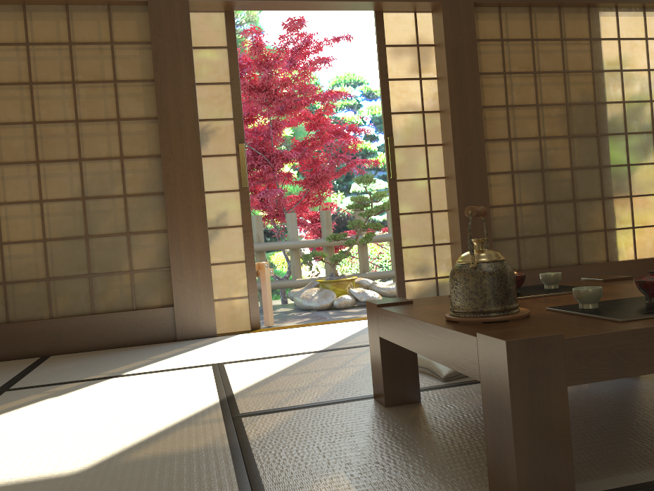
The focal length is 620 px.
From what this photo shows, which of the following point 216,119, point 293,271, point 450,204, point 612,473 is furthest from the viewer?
point 293,271

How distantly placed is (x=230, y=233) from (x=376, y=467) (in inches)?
117

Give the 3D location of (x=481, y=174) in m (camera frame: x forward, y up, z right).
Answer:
(4.56, 0.52, 1.13)

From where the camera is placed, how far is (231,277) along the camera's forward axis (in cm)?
436

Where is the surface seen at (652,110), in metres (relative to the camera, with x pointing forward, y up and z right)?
(4.98, 1.08, 2.61)

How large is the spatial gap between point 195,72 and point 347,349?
2.27 m

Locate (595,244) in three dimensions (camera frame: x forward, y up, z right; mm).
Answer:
(4868, 8, 2107)

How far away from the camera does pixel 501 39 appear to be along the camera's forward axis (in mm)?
4695

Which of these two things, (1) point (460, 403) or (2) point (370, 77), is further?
(2) point (370, 77)

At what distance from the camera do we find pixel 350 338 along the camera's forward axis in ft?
11.7

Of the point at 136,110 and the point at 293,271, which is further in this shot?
the point at 293,271

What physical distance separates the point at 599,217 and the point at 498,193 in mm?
884

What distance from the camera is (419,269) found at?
466 centimetres

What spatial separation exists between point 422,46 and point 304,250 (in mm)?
6413

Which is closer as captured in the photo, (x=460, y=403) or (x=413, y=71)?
(x=460, y=403)

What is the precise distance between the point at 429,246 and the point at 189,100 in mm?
2012

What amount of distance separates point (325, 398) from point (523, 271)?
2.84 meters

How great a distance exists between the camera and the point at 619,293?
1913 millimetres

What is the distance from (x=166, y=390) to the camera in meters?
2.65

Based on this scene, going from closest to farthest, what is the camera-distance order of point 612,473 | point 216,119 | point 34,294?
point 612,473 → point 34,294 → point 216,119

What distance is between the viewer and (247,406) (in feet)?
7.40

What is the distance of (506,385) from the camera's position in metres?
1.25

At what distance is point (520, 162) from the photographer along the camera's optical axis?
4.73 meters
